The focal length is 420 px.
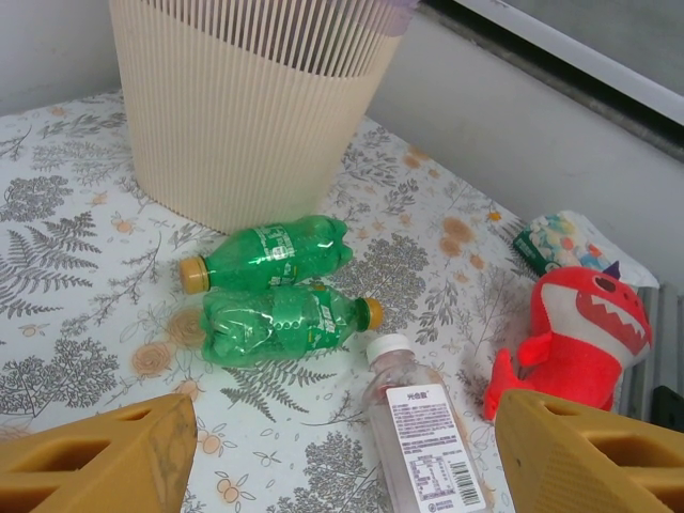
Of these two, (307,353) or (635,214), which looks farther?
(635,214)

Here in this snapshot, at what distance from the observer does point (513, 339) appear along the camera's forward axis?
464mm

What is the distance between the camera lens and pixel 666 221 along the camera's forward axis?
0.646m

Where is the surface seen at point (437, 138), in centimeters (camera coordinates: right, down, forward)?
(18.9, -22.4, 79.3)

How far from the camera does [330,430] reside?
0.336 metres

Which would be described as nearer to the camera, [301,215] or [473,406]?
[473,406]

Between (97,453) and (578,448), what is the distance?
7.8 cm

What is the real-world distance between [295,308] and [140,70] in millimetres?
225

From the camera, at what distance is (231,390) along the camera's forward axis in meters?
0.333

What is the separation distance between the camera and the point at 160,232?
1.356 ft

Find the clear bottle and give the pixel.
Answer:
[422, 438]

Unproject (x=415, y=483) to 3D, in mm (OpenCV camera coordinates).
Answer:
(54, 156, 287)

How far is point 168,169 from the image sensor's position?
0.393 metres

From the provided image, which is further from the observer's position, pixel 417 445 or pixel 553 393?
pixel 553 393

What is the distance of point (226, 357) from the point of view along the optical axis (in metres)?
0.305

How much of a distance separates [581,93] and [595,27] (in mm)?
91

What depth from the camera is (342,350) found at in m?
0.389

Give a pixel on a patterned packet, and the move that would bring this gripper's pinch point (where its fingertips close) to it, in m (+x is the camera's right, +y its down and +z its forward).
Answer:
[561,241], offset (0.282, -0.055, 0.436)

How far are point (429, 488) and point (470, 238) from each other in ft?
1.152
